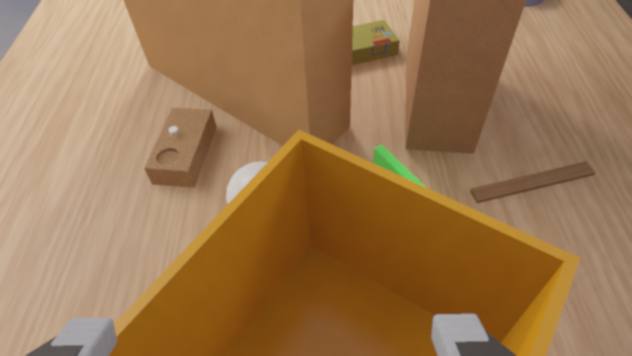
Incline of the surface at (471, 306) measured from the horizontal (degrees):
90
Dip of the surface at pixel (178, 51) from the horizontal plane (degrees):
90
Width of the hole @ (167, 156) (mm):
21
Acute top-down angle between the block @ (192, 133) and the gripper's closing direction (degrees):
83
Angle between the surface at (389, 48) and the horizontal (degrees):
89
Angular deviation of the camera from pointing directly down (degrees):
39
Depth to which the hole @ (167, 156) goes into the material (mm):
4
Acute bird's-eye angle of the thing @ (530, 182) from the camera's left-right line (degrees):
14
